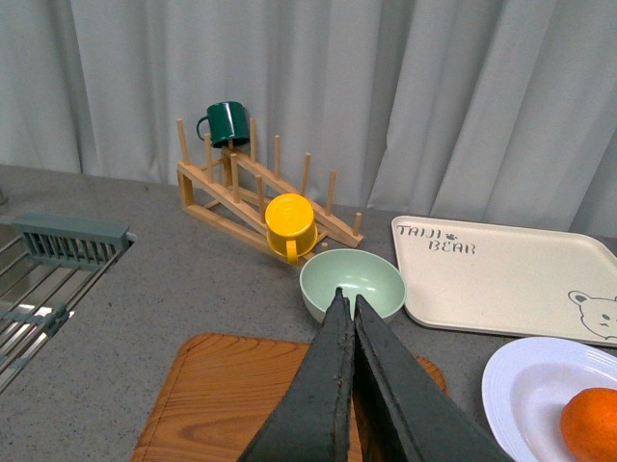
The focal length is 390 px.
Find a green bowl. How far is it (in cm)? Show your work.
Location: (383, 281)
Endpoints: (300, 285), (404, 285)
Size in the image = 404 - 300 = 104 px
Real size ~ 13.4 cm
Depth = focal length * real size / size in the image = 390 * 13.4 / 104 = 50.2 cm
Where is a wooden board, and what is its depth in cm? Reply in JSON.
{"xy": [232, 395], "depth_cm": 39.2}
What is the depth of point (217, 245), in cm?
62.9
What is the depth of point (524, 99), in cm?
62.6
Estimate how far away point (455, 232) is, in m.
0.72
